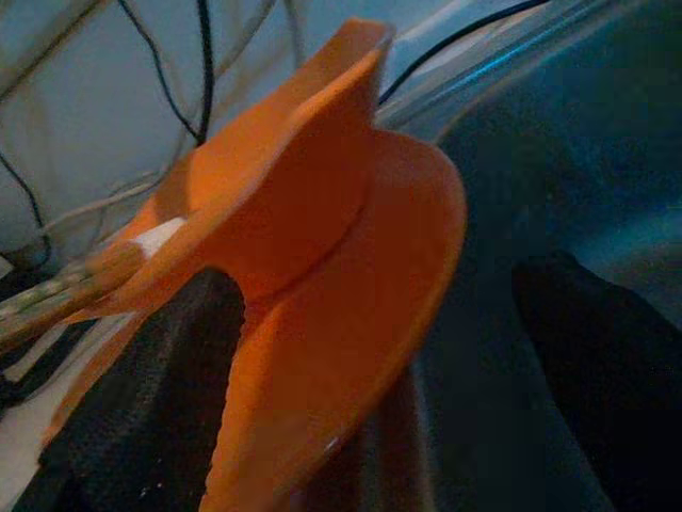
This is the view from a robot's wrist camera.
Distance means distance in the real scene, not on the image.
distance from the spot at (x=45, y=461) to the spot at (x=652, y=331) is roughly 8.8 cm
Seen from the camera, the spot at (x=517, y=274) lies at a depth of 10.0 cm.
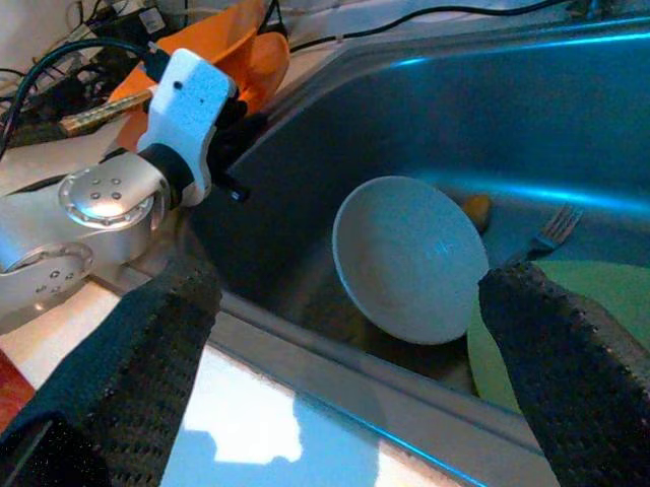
distance from the spot at (x=390, y=77) to the spot at (x=189, y=276) is roughly 42.4 cm
Seen from the camera, the spot at (x=209, y=180) lies at a depth of 31.5 cm.
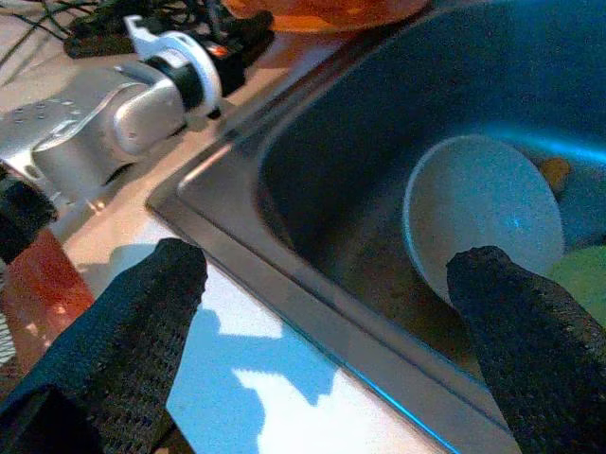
distance from the spot at (x=589, y=165) to the spot at (x=155, y=325) is roughly 45.7 cm
Seen from the camera, the spot at (x=589, y=165) lies at a depth of 38.5 cm.
